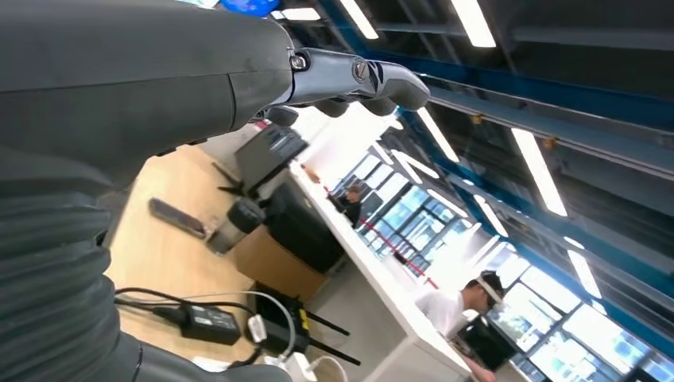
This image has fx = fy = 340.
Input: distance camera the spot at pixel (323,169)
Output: That's 189.1 inches.
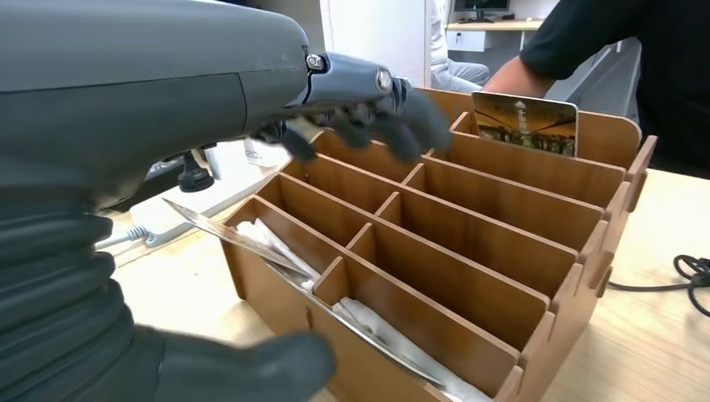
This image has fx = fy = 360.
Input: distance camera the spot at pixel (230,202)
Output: That's 15.3 inches.
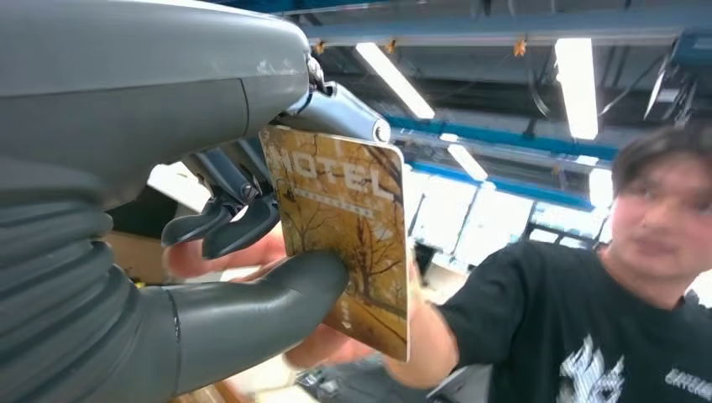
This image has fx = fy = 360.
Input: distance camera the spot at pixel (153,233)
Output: That's 29.2 inches.
